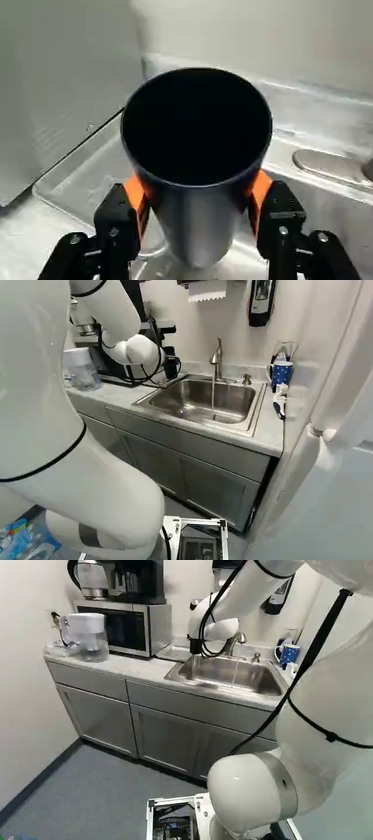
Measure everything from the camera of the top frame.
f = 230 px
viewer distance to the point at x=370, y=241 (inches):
15
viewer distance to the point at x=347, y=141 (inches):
17
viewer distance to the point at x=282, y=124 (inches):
19
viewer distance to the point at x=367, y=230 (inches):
15
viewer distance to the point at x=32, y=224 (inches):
14
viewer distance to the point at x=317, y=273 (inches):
4
